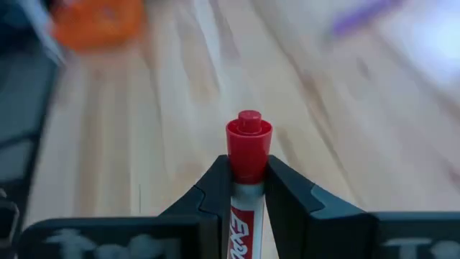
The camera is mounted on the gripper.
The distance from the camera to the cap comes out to 93 mm.
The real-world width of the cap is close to 17 mm.
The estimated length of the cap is 29 mm.
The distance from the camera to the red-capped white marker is 88 mm.
